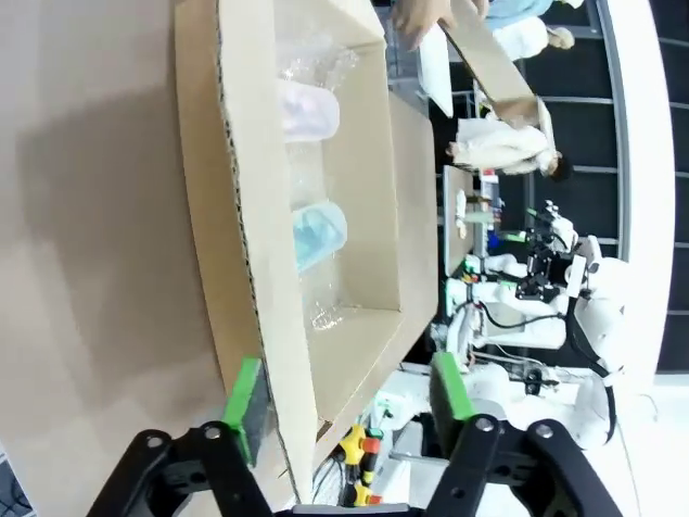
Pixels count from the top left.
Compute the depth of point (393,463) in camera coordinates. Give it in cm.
132.0 cm
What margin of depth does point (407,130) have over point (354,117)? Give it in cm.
41.3 cm
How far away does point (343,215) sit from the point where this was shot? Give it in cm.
49.2 cm
